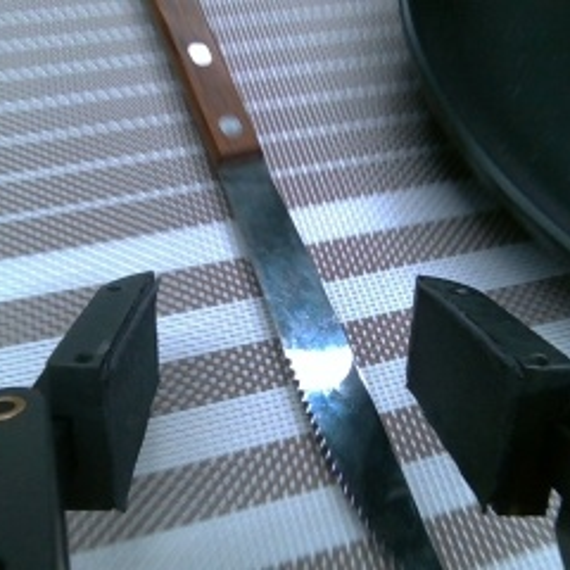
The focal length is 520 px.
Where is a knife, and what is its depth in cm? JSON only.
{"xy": [343, 412], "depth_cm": 11.1}
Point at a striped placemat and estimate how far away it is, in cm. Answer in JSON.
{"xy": [77, 198], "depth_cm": 13.4}
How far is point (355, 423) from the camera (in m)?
0.110
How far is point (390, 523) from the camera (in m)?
0.102
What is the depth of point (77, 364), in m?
0.068
